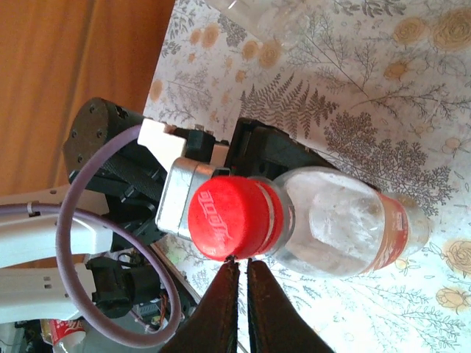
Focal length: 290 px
Side offset from my fingertips to the bottle at <324, 224>? Answer in cm.
Answer: right: 4 cm
If the end effector should aim straight at the red cap at <234, 211>, what in-plane move is needed? Answer in cm.
Answer: left: 0 cm and up: 2 cm
Would the bottle at <324, 224> remain out ahead of the end effector after it moves 2 cm forward? Return a boolean.
Answer: true
